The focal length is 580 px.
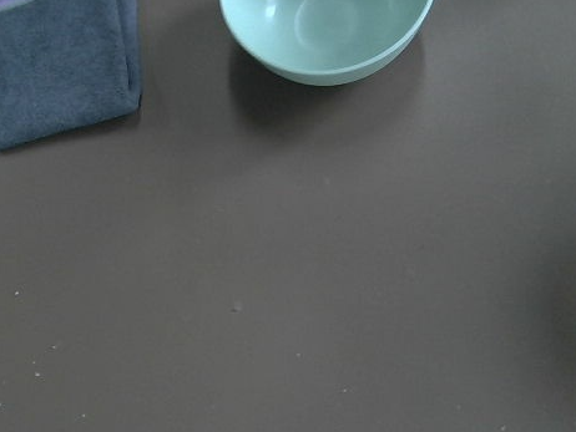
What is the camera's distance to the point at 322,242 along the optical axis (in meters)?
0.375

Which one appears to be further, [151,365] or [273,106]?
[273,106]

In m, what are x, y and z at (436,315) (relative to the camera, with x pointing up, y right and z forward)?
(-0.061, 0.091, 0.354)

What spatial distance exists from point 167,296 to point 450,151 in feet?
0.687

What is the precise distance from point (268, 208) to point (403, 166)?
93mm

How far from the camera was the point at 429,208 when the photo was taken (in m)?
0.369

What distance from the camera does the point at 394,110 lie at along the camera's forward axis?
1.270ft

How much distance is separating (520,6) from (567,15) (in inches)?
1.19

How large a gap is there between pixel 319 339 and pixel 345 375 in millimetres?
27

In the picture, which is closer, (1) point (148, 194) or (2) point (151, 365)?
(2) point (151, 365)

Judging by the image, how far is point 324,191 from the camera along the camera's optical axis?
0.382 metres

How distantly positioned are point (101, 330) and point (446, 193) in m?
0.246

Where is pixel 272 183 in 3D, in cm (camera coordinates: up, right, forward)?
(2.2, -1.1, 39.0)

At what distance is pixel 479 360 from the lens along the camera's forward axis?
345 mm

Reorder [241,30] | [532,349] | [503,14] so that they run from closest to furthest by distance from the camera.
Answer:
[532,349]
[241,30]
[503,14]

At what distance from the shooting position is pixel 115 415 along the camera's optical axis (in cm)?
37.4

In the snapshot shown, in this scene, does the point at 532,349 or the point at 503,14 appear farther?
the point at 503,14

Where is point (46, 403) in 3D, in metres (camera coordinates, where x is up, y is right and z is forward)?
(-0.126, -0.161, 0.383)

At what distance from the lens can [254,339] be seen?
1.210 feet

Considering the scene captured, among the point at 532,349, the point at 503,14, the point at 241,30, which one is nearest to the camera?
the point at 532,349

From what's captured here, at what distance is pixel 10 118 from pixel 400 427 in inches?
13.65

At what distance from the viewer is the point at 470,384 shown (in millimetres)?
343

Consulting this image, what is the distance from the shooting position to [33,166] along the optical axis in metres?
0.423
